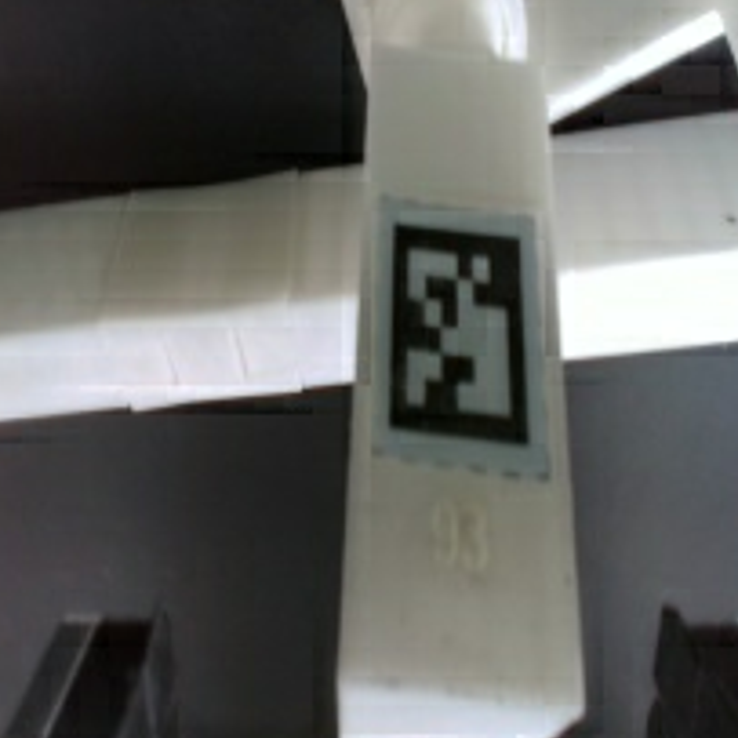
Along the viewing direction, how far away is the point at (463, 205)? Roughly is fine.
around 91 mm
What's the z-distance of the point at (245, 358) from the camera? Roughly is fine.
around 159 mm
I'm checking: the point at (550, 419) further than 160 mm from the camera? True or false?
false
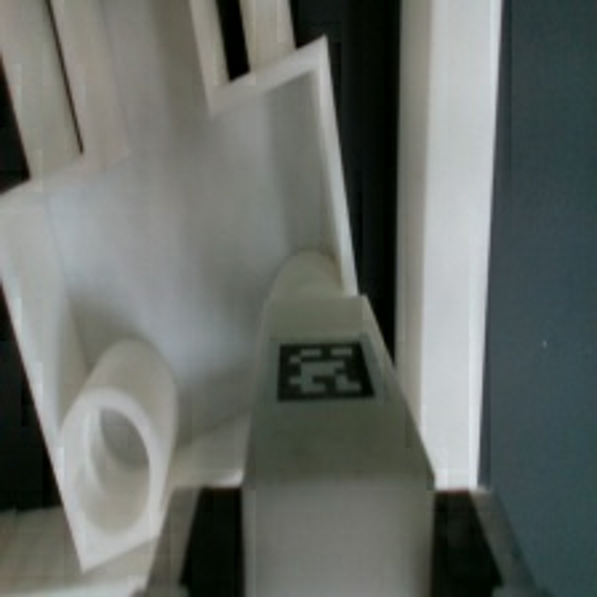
Along the viewing direction, how far away is the point at (30, 521)? Roughly is fine.
around 163 mm
What's the z-distance of the point at (11, 374) from the camera? Roughly is fine.
around 156 mm
I'm checking: the point at (38, 563) further than 70 mm from the camera? True or false?
true
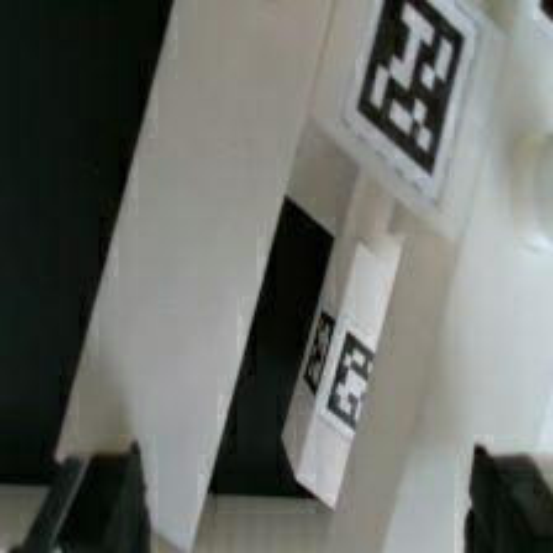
Along the viewing direction, how far away is the point at (23, 420)? Roughly is fine.
around 217 mm
What's the z-distance of the point at (243, 462) from the camera? Roughly is fine.
around 219 mm
I'm checking: the point at (28, 324) further than 100 mm from the camera? True or false?
true
